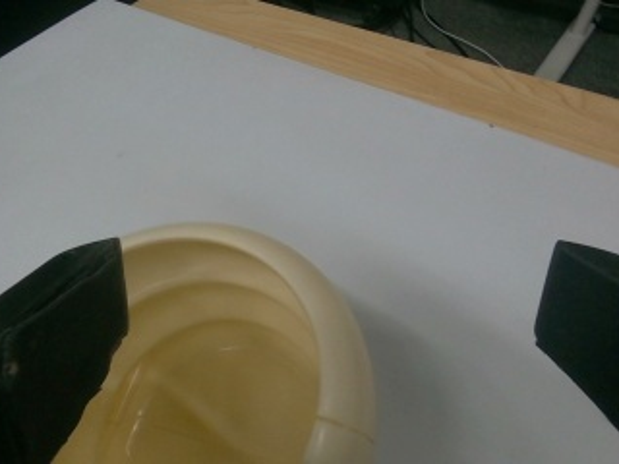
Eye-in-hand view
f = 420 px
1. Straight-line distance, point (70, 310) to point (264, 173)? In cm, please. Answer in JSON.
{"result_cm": 20.6}
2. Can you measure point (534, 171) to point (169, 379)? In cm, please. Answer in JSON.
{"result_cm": 23.3}
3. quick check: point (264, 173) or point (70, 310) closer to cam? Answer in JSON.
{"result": "point (70, 310)"}
